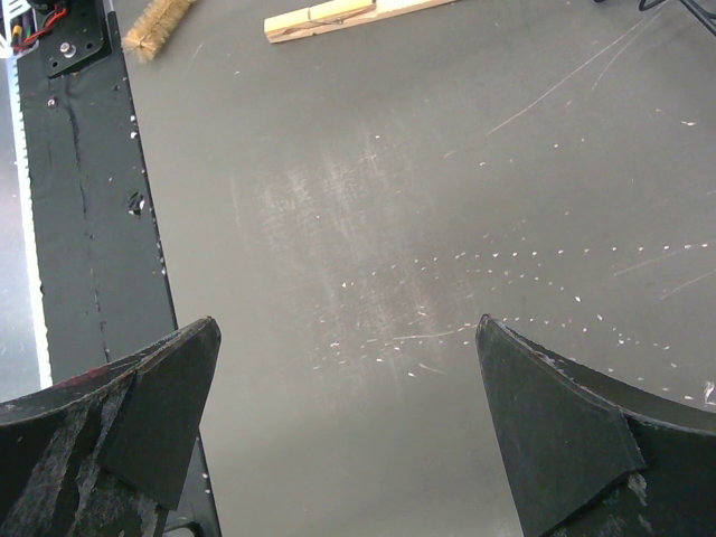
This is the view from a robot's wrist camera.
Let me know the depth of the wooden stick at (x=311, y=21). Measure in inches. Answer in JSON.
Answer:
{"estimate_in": 13.3}
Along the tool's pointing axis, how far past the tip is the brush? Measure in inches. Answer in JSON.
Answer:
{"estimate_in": 13.3}
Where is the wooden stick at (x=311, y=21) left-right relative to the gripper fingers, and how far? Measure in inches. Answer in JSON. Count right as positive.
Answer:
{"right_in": -1.2}
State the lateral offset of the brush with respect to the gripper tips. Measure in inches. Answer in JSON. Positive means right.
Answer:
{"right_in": -6.6}
